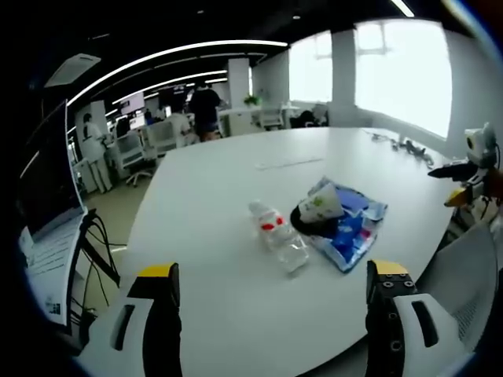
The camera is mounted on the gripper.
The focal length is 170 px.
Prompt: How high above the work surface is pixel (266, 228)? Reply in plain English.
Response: Relative to the work surface, the height of pixel (266, 228) is 5.0 cm.

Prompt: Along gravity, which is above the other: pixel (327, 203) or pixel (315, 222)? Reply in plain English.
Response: Of pixel (327, 203) and pixel (315, 222), pixel (327, 203) is higher.

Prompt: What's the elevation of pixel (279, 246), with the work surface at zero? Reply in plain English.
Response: Measured up from the work surface, pixel (279, 246) is at 2.9 cm.

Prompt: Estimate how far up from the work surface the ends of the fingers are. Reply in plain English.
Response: To bring its tips level with the work surface, the hand must descend 15.4 cm.

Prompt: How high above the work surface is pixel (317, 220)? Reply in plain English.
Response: Measured up from the work surface, pixel (317, 220) is at 3.0 cm.

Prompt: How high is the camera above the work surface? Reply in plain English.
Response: The lens's height over the work surface is 26.5 cm.

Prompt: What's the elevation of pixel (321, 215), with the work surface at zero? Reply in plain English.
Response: Relative to the work surface, the height of pixel (321, 215) is 4.6 cm.

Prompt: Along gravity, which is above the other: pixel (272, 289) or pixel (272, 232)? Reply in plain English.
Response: The one that's higher is pixel (272, 232).

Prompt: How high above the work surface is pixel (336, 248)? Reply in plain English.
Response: Pixel (336, 248) is 2.9 cm above the work surface.

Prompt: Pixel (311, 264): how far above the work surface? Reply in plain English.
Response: Pixel (311, 264) is 0.0 cm above the work surface.

